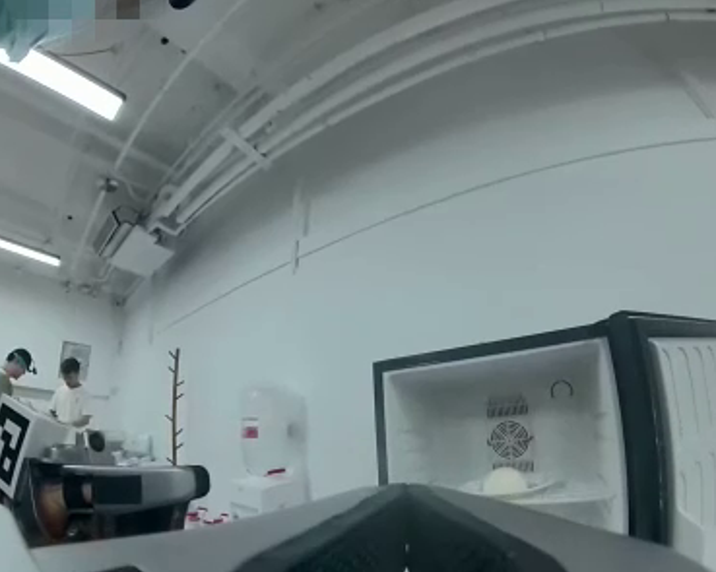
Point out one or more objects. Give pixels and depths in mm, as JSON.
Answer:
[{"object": "plate", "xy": [538, 487], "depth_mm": 333}]

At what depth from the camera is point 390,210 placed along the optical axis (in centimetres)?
155.4

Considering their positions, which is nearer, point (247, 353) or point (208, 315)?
point (247, 353)

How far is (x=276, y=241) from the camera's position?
6.826ft

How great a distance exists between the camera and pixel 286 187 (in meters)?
2.257

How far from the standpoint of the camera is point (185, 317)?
266.5 centimetres

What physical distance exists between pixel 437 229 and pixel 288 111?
122.1cm

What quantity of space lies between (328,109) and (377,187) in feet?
1.767

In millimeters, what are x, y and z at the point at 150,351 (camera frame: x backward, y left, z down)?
(-3074, 2417, 663)

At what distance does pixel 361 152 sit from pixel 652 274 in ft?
5.616

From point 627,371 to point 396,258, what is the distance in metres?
1.197

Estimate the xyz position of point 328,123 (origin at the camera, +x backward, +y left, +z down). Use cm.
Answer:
(-170.8, 19.2, -97.1)

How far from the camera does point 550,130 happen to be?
117.4 centimetres

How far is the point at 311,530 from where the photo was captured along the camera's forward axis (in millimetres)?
66

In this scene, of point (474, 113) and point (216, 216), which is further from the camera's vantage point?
point (216, 216)

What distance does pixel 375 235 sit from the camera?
155.9 cm

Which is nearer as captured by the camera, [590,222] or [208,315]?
[590,222]

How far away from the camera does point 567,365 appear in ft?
1.410
